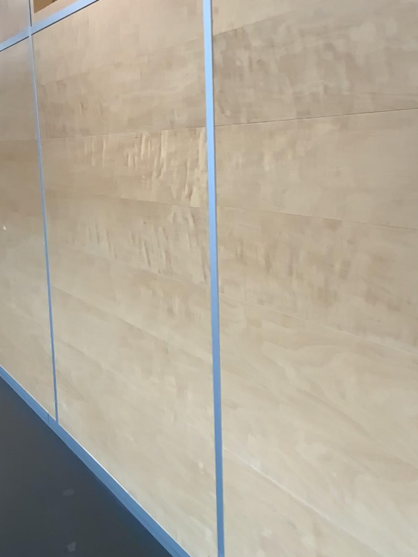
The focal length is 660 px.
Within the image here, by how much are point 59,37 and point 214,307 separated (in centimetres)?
166

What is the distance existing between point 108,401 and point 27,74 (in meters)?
1.78

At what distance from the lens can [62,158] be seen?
3.09m

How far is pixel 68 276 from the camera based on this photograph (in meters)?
3.21

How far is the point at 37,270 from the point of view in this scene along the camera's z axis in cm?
364

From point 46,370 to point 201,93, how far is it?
2.21 metres

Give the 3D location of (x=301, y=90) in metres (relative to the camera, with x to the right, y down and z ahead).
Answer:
(0.22, -0.45, 1.56)

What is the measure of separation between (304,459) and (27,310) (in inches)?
99.5

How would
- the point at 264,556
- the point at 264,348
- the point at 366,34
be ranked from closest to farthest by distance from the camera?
the point at 366,34 < the point at 264,348 < the point at 264,556

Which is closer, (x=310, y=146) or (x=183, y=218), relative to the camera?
(x=310, y=146)

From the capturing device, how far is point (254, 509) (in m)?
1.99

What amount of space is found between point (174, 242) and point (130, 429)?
935 mm

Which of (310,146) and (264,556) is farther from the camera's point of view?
(264,556)

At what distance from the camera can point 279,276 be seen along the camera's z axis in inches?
68.3

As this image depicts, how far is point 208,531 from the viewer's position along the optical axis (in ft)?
7.39

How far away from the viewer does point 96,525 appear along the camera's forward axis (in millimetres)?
2660

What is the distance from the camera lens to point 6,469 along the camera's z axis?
10.4 ft

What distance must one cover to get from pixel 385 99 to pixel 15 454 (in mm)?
2687

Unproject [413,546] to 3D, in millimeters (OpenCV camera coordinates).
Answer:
(438, 575, 1426)

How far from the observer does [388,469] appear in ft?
4.81

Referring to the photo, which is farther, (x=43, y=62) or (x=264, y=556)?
(x=43, y=62)

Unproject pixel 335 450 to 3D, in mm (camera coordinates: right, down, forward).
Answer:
(309, 420, 1620)

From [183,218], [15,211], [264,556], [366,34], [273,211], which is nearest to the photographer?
[366,34]
